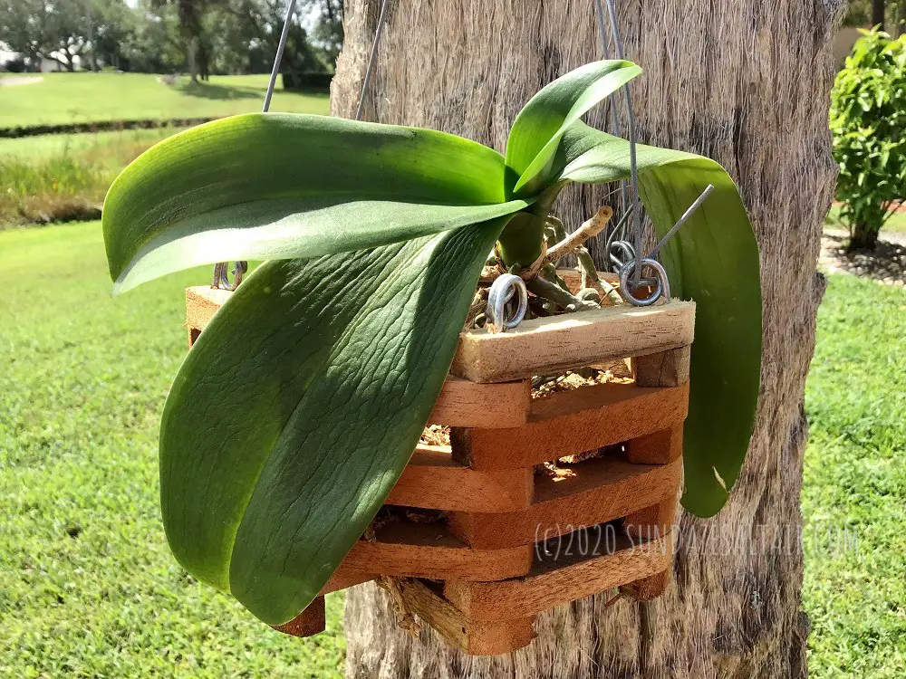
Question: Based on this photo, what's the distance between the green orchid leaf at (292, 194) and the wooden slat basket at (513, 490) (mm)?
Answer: 152 mm

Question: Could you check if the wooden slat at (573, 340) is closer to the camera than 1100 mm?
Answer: Yes

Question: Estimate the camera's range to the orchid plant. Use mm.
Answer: It's roughly 485 mm from the lens.

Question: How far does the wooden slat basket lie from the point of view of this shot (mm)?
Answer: Approximately 482 mm.

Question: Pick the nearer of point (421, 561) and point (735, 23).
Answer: Looks like point (421, 561).

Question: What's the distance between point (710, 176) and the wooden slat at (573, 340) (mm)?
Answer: Just about 127 mm.

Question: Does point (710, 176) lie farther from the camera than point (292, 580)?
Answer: Yes

